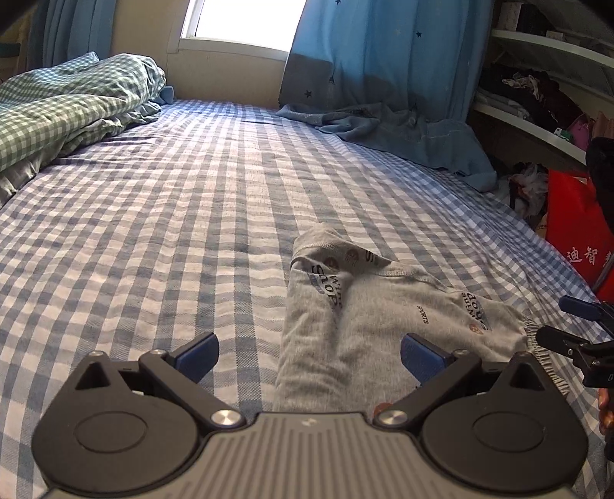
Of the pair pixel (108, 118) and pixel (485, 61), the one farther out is pixel (485, 61).
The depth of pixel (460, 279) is 35.3 cm.
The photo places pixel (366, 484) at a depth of 4.0 cm.
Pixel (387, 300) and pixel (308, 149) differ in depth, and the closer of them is pixel (387, 300).
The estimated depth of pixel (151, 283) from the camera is 21.2 cm.
